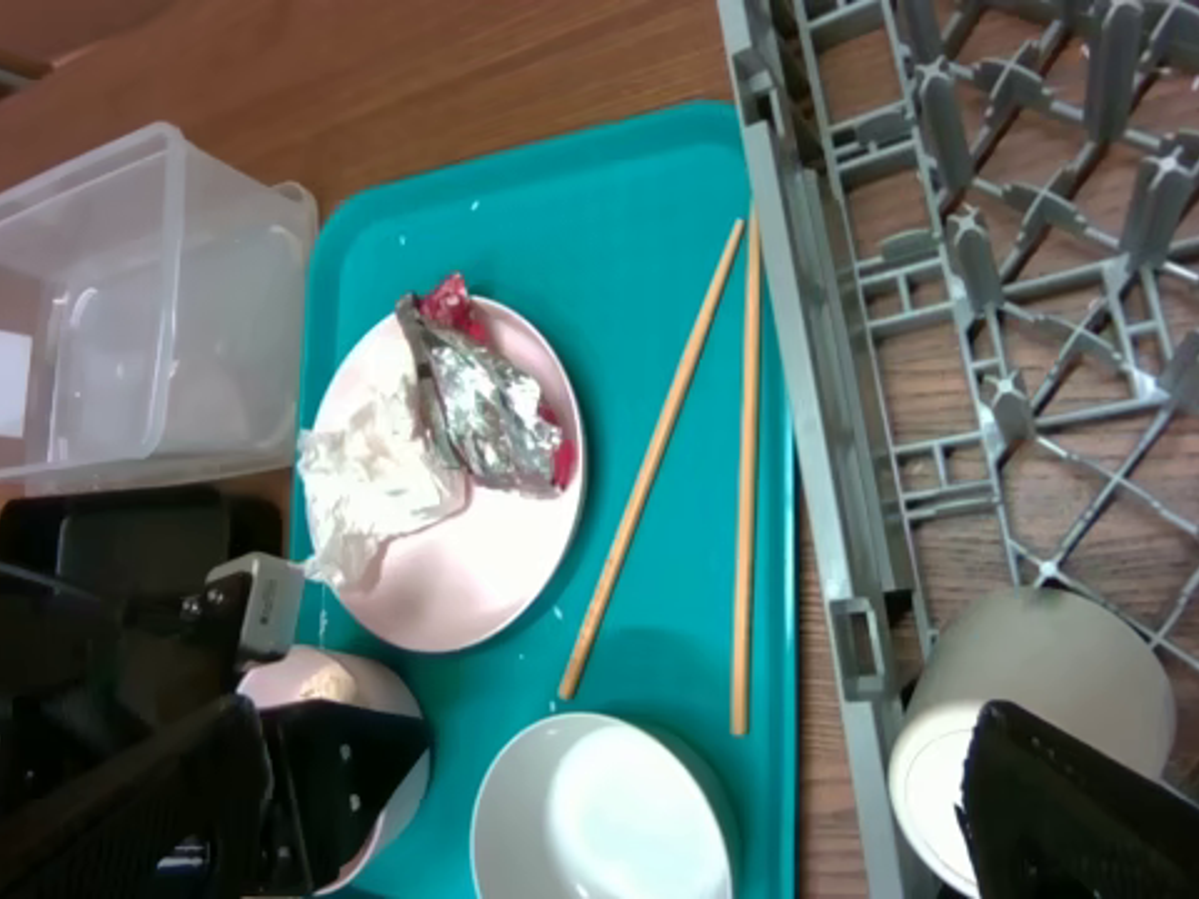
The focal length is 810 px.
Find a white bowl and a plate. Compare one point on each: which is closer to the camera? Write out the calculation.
White bowl: at (595, 827), depth: about 36.9 cm
Plate: at (465, 573), depth: about 42.5 cm
Comparison: 36.9 < 42.5
Answer: white bowl
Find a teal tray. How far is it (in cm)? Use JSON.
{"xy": [578, 223], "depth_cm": 42.1}
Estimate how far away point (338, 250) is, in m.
0.500
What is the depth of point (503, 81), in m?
0.465
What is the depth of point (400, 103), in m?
0.504
